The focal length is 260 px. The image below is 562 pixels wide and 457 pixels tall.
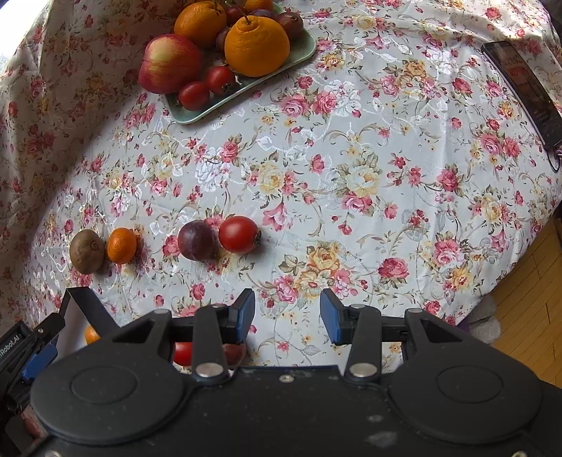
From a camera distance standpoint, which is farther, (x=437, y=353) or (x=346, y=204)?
(x=346, y=204)

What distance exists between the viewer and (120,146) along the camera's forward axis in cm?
27.3

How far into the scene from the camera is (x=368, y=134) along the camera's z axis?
0.23m

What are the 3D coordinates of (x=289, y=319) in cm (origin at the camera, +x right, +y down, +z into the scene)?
(0.1, 7.9, 22.7)

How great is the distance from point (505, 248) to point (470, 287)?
61 mm

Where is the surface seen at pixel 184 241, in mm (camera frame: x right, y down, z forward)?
(-92, 9, 218)

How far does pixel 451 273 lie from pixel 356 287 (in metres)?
0.09

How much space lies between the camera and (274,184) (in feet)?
0.78

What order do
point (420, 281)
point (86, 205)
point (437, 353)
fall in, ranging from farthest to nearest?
1. point (86, 205)
2. point (420, 281)
3. point (437, 353)

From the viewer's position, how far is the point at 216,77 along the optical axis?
0.23 m

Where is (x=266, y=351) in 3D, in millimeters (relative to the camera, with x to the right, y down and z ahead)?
(-21, 113, 228)

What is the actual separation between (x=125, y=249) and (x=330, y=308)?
0.23 metres

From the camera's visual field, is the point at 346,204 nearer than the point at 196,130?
Yes

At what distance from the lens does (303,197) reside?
0.23 metres

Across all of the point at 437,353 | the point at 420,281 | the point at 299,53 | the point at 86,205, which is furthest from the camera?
the point at 86,205

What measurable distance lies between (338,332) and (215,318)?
4.5cm

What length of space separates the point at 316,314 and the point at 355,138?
0.538ft

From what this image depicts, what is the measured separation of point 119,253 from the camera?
9.03 inches

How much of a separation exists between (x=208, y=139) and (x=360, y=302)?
8.61 inches

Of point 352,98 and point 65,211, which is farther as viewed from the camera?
point 65,211

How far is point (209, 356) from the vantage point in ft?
0.20

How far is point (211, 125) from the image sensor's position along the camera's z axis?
25.5 centimetres

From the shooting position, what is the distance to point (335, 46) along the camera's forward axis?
23.4 centimetres
